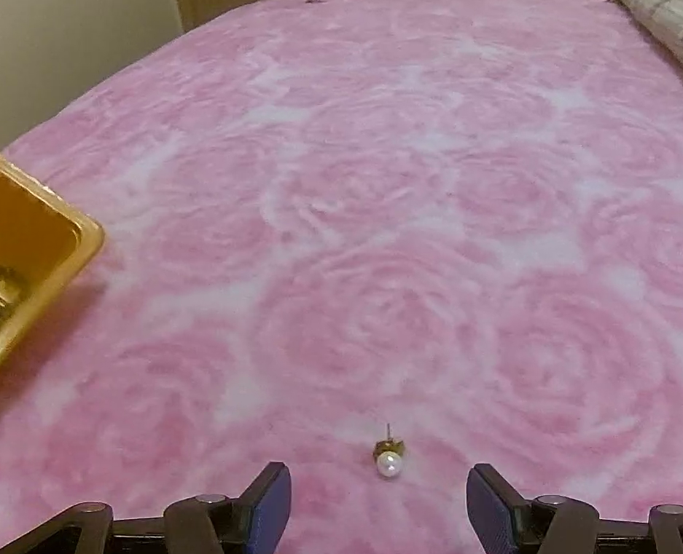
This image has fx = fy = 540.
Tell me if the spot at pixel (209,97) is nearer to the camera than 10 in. No.
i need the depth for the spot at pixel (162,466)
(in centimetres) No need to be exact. It's 20 cm away.
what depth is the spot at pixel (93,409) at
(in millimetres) About 230 mm.
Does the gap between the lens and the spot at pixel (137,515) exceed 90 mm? Yes.
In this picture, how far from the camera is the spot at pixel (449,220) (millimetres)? Approximately 328 mm.
